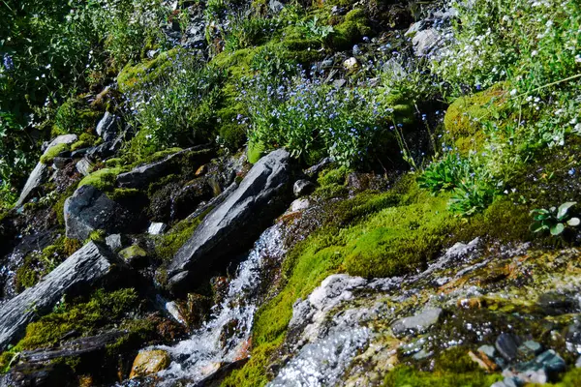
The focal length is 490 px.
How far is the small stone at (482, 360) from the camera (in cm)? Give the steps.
Edge pixels: (470, 350), (494, 371)
Real span ≈ 16.3 cm
Apparent span = √((494 − 470)² + (371 − 350)²) = 32 px
Distance from the camera = focal length × real span ÷ apparent span = 490 × 16.3 ÷ 32 = 249.6 cm
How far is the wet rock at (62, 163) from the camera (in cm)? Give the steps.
Edge pixels: (53, 160), (70, 160)
Real span ≈ 34.0 cm
Apparent span = 70 − 53 = 17 px
Distance from the camera = focal length × real span ÷ apparent span = 490 × 34.0 ÷ 17 = 980.0 cm
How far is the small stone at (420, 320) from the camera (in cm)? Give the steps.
Edge pixels: (393, 333), (442, 310)
Real span ≈ 33.0 cm
Apparent span = √((442 − 393)² + (333 − 310)²) = 54 px
Distance from the camera = focal length × real span ÷ apparent span = 490 × 33.0 ÷ 54 = 299.4 cm
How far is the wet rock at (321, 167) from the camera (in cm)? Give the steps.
Edge pixels: (305, 175), (333, 158)
Real span ≈ 43.6 cm
Apparent span = √((333 − 305)² + (175 − 158)²) = 33 px
Distance from the camera = focal length × real span ÷ apparent span = 490 × 43.6 ÷ 33 = 647.4 cm
